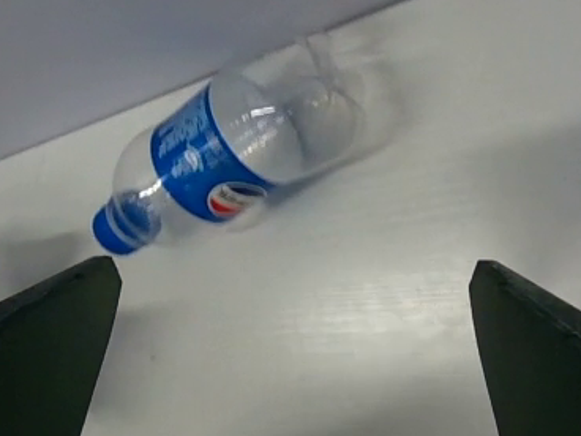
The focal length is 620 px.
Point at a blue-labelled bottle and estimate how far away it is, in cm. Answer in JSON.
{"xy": [272, 122], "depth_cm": 25.9}
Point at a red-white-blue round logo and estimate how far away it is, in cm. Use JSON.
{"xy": [229, 198], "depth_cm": 27.4}
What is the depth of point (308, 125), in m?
0.28
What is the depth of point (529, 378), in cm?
10.8
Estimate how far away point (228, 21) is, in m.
0.27
